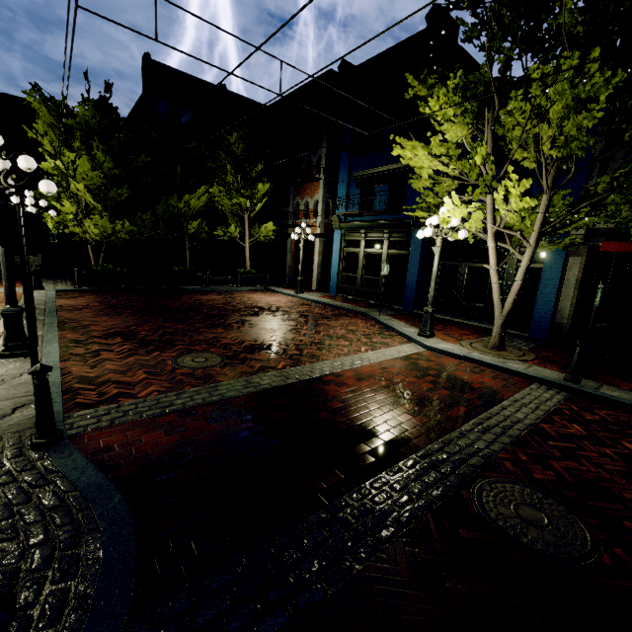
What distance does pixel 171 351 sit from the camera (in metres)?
6.93

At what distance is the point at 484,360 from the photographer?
24.3 feet

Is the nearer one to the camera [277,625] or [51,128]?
[277,625]

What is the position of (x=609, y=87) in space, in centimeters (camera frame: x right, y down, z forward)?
(540, -420, 581)

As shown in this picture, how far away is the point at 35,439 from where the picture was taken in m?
3.25

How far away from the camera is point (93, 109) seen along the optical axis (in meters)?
12.0

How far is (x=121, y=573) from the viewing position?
86.4 inches

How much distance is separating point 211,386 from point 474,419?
4231 mm

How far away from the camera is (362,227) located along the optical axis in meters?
15.8

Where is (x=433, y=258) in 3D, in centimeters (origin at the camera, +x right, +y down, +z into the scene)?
(521, -257, 1408)

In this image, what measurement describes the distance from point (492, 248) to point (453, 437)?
19.5 feet

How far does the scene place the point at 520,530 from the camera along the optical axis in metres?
2.85

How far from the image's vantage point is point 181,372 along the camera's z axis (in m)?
5.81

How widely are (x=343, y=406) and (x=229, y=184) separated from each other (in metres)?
15.1

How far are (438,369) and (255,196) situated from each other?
44.2ft

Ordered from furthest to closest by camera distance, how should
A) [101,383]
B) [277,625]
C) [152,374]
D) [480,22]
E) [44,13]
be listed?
1. [44,13]
2. [480,22]
3. [152,374]
4. [101,383]
5. [277,625]

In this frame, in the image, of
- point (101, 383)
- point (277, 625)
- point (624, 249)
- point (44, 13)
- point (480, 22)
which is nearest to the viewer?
point (277, 625)

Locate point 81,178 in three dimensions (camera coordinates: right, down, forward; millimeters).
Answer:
(-9341, -5487, 12586)

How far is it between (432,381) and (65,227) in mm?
14854

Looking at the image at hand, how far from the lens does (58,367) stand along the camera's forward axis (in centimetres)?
526

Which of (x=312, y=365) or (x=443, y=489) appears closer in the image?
(x=443, y=489)

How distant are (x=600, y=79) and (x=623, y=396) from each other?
590 centimetres

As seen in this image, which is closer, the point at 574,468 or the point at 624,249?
the point at 574,468
